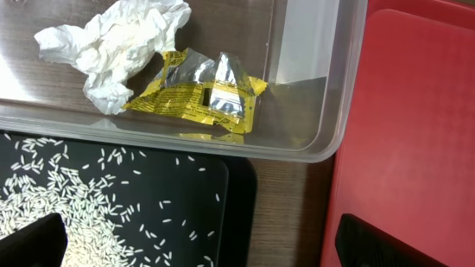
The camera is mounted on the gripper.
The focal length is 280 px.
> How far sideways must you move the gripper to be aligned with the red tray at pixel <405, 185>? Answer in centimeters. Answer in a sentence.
Measured sideways from the fingers, the position of the red tray at pixel <405, 185> is 20.3 cm right.
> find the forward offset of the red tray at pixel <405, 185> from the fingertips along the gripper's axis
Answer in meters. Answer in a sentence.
The along-axis distance from the fingertips to the red tray at pixel <405, 185> works out to 0.155 m.
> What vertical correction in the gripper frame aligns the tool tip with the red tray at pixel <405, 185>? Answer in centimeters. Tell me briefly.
You'd move 10.1 cm down.
